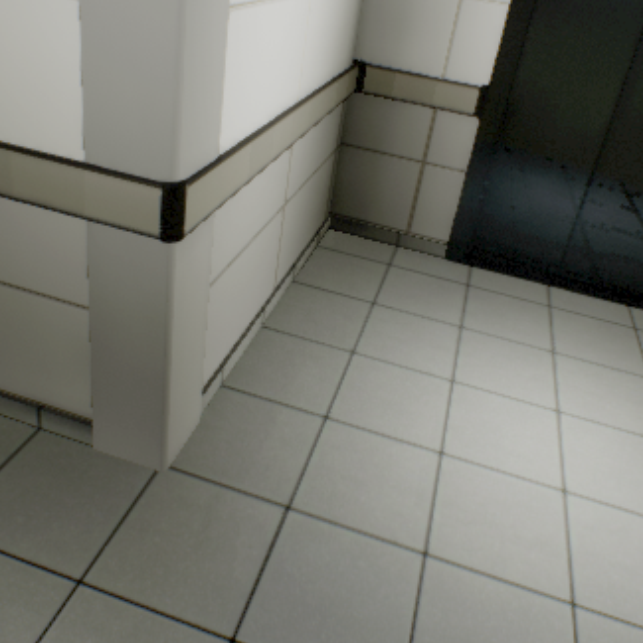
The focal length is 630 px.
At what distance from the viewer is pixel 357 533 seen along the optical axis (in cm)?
233

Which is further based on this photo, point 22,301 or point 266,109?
point 266,109

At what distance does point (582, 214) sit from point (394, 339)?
1.58 metres

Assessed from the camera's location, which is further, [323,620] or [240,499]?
[240,499]

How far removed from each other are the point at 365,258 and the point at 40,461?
2.29 metres

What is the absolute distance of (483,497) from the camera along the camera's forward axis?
2549 millimetres

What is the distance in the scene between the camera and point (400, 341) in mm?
3332

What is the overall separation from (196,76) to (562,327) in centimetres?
273

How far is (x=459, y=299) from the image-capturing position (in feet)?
12.4

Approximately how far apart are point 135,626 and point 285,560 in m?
0.49

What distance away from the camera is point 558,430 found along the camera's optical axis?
9.62 ft

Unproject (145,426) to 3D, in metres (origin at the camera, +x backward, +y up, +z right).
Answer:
(-2.33, -0.36, -0.63)

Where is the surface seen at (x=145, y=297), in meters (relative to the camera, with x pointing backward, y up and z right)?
(-2.03, 0.09, -0.56)

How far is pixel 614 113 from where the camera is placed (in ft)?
11.6

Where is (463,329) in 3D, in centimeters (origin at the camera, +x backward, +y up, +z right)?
(-351, -2, 79)

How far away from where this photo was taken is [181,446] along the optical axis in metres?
2.52

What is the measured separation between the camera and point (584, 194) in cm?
384

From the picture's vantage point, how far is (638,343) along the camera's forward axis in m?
3.64

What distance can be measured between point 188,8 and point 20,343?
140cm

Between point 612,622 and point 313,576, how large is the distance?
984mm

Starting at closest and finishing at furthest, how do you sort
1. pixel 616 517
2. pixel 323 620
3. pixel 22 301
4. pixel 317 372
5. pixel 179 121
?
pixel 179 121 < pixel 323 620 < pixel 22 301 < pixel 616 517 < pixel 317 372

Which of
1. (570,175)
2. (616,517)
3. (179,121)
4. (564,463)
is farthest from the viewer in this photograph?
(570,175)

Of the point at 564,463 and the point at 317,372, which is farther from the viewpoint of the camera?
the point at 317,372
